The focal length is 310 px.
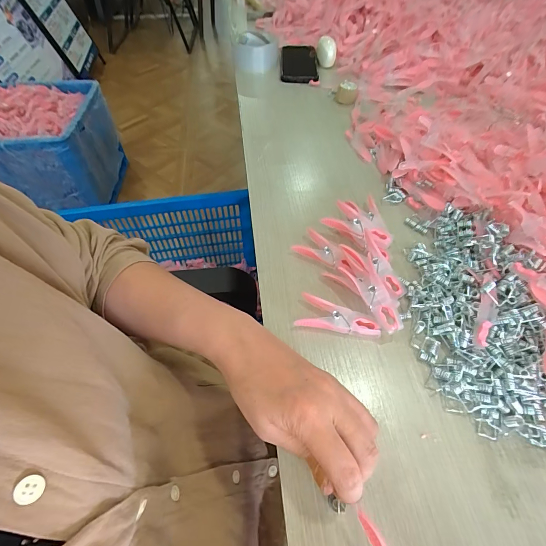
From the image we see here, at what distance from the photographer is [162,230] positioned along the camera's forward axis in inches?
35.93

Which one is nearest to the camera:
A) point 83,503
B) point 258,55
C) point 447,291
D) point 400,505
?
point 83,503

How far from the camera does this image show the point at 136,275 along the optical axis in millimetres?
292

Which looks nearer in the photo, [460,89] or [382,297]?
[382,297]

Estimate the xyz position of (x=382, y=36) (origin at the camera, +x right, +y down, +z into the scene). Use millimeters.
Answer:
(223, -482, 632)

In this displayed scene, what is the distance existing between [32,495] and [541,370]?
0.359 meters

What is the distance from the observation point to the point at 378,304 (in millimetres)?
291

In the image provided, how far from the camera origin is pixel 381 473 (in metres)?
0.228

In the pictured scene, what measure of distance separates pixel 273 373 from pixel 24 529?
0.144 metres

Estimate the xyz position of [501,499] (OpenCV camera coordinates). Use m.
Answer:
(0.164, 0.163, 0.223)

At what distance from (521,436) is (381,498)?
12.6 centimetres

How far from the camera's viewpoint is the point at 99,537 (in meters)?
0.153

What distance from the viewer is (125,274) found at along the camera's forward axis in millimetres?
290

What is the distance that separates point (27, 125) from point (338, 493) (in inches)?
53.35

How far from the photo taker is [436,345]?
0.283m

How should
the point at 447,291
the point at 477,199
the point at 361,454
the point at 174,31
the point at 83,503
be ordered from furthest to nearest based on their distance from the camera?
the point at 174,31
the point at 477,199
the point at 447,291
the point at 361,454
the point at 83,503

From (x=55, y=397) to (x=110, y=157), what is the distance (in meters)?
1.286

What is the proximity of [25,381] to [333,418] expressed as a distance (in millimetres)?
175

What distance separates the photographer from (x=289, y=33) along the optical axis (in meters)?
0.631

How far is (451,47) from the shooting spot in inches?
23.58

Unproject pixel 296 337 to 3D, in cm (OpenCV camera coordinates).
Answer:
(2.2, 6.2, 29.6)

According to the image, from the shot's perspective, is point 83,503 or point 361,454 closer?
point 83,503

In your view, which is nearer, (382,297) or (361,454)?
(361,454)
